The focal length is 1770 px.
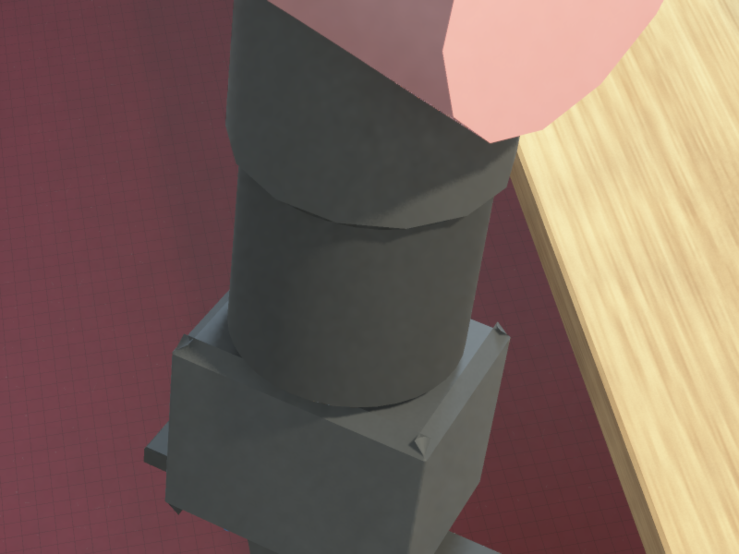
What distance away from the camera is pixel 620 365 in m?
0.819

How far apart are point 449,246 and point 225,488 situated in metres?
0.097

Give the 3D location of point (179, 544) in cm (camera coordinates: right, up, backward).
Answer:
(-19.6, -27.7, -183.1)

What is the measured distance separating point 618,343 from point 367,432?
0.441 m

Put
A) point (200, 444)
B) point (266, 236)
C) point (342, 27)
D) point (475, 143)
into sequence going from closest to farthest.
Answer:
point (342, 27) < point (475, 143) < point (266, 236) < point (200, 444)

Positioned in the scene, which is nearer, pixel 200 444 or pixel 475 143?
pixel 475 143

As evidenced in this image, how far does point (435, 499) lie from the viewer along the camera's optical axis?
16.61 inches

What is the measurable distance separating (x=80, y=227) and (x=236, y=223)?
5.780ft

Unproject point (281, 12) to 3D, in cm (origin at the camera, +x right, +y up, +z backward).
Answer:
(-1.7, 5.1, -34.0)

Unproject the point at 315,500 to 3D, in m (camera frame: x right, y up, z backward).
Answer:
(-0.013, -0.053, -0.422)

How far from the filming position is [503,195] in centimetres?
216.6

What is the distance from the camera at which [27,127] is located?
223.9 cm

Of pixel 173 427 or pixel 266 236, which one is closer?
pixel 266 236

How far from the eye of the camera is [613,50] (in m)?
0.352

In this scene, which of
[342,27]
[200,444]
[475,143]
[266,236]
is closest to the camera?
[342,27]

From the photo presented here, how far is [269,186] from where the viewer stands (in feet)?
1.200

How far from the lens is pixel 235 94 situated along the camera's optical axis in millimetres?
369

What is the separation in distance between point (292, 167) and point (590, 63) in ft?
0.208

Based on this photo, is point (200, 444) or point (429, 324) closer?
point (429, 324)

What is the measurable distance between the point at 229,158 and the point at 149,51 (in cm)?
23.1

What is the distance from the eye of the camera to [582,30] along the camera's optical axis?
0.337 metres

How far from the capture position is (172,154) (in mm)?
2209

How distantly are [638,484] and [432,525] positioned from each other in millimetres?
365
